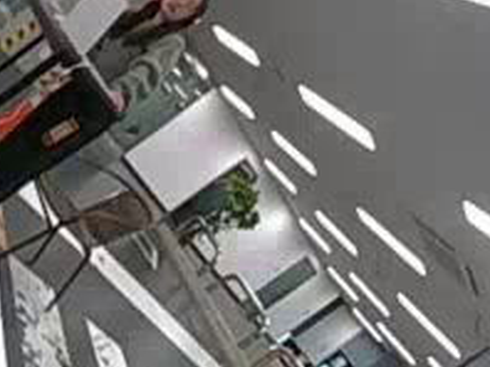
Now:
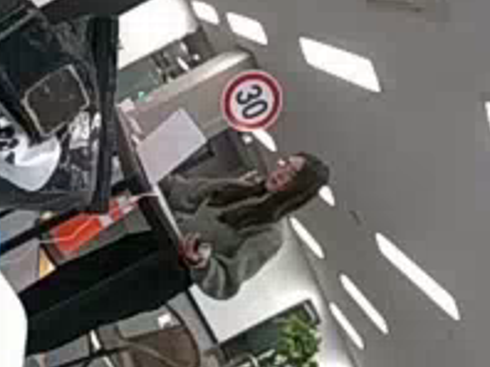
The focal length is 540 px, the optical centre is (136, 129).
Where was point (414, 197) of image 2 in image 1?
[329, 44]
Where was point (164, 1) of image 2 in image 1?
out of view
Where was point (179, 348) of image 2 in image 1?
[130, 209]
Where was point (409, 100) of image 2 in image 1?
out of view
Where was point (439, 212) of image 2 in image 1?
[352, 54]
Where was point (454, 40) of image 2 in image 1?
out of view
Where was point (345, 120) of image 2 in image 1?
out of view
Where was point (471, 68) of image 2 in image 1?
out of view
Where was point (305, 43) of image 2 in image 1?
out of view
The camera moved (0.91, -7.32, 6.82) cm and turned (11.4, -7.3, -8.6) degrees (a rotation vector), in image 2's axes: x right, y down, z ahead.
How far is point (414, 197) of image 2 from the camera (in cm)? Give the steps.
Same point in image 1: (329, 44)
Lens distortion: small
Corrected for the turn = (329, 44) rotated by (-11.4, 7.3, 8.6) degrees = (412, 187)
Disparity in y = 187 - 197 = -10 px
Pixels from centre = 187 - 129 = 58 px
Depth = (focal length * move down - pixels from centre * move ahead) / disparity = (540 * (-7.32) - 58 * 6.82) / (-10) = (-3952.8 - 395.56) / (-10) = -4348.36 / (-10) = 434.8 cm
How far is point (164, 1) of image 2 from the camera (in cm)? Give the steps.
Same point in image 1: out of view, so can't triangulate
Depth ≈ 727.8 cm
